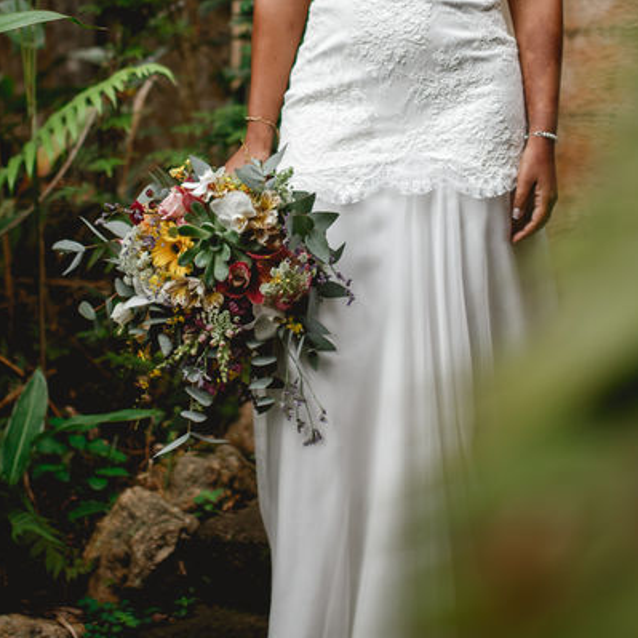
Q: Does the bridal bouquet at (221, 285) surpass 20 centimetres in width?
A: yep
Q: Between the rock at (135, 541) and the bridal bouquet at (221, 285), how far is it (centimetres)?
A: 78.5
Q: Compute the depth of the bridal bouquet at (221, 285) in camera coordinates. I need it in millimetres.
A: 1887
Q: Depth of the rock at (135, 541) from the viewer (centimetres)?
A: 237.8
